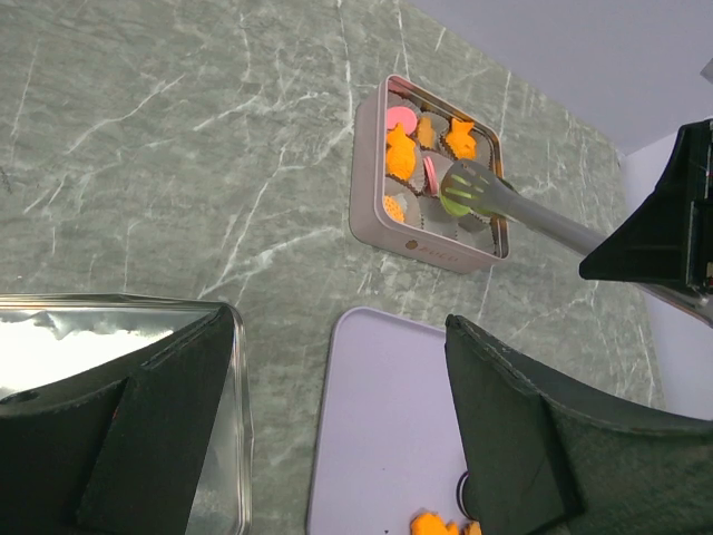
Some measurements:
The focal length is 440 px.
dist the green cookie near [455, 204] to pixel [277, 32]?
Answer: 26.8 cm
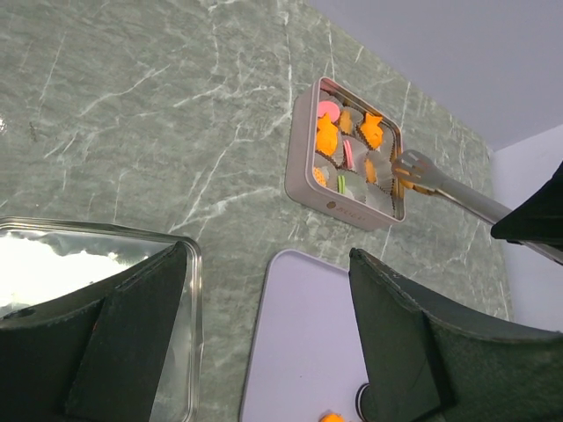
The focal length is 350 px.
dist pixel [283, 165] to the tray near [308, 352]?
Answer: 24.3 cm
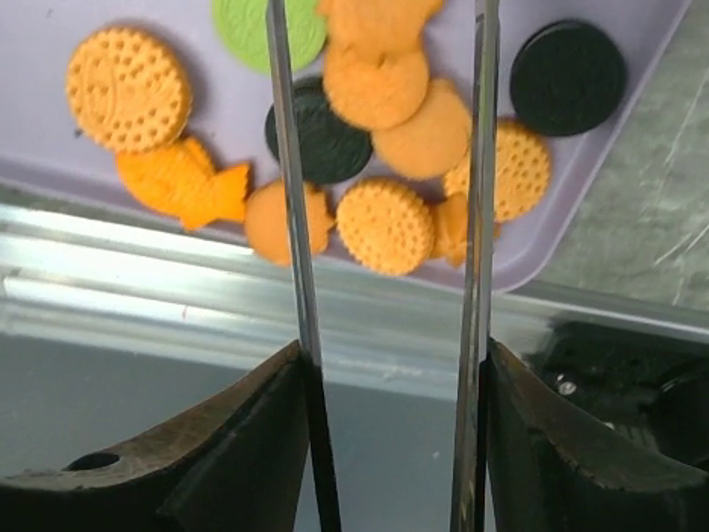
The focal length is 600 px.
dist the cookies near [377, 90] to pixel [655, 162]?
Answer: 13.4 cm
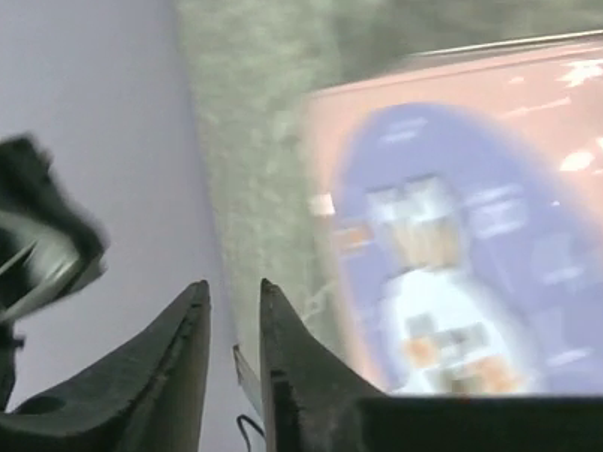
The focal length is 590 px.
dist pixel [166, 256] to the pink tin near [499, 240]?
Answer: 75.3 cm
